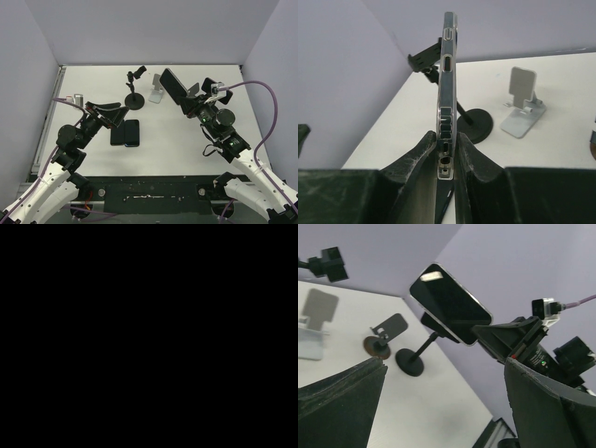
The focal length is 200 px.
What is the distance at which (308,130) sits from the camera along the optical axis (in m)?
0.283

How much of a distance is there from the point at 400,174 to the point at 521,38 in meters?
0.642

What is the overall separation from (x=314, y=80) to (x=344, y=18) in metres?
0.258

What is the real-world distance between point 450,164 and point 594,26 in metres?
0.575

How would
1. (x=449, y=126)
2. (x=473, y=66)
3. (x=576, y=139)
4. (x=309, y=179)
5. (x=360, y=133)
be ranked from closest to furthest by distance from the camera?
(x=309, y=179) < (x=449, y=126) < (x=576, y=139) < (x=473, y=66) < (x=360, y=133)

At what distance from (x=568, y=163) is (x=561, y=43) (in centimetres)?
35.7

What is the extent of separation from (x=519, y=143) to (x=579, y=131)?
0.123m

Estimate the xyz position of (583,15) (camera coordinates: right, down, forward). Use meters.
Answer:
(0.335, -0.236, 0.482)

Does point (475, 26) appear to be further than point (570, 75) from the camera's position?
Yes

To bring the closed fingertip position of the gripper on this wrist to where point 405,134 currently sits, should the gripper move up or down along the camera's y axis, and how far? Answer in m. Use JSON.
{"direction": "down", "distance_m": 0.058}

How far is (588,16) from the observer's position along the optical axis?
0.477 m

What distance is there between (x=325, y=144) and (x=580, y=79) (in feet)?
2.759

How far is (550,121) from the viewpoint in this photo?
1.506 ft

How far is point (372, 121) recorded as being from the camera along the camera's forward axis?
879 millimetres

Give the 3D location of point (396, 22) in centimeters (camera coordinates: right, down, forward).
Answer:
(-20.6, -36.3, 81.1)

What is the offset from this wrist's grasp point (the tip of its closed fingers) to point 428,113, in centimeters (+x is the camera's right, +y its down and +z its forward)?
(-6.2, -1.2, 54.2)

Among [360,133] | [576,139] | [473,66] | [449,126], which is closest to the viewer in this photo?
[449,126]

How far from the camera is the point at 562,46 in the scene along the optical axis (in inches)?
22.43

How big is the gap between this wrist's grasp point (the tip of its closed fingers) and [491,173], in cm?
7.8

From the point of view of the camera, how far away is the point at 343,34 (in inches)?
29.52

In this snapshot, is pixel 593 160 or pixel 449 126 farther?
pixel 593 160

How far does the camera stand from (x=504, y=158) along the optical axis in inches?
17.92

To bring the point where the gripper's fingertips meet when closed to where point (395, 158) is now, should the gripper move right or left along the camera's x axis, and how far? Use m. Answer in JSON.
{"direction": "left", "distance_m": 0.161}

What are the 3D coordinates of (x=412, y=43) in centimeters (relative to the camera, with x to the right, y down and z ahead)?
(-14.8, -29.8, 87.2)

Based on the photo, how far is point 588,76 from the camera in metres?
0.486

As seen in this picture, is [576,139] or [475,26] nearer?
[576,139]

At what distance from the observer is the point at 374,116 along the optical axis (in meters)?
0.885
